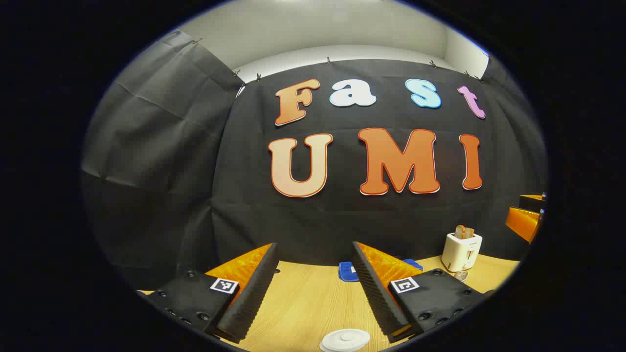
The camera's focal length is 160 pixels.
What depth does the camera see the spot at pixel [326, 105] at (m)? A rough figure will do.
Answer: approximately 0.72m
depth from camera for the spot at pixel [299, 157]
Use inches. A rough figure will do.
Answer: approximately 29in
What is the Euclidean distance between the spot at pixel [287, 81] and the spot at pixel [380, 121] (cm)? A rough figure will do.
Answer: approximately 63cm
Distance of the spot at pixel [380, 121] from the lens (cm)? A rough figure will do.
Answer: approximately 64cm
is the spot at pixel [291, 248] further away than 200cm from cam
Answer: nope
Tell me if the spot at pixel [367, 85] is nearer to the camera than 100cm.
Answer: yep
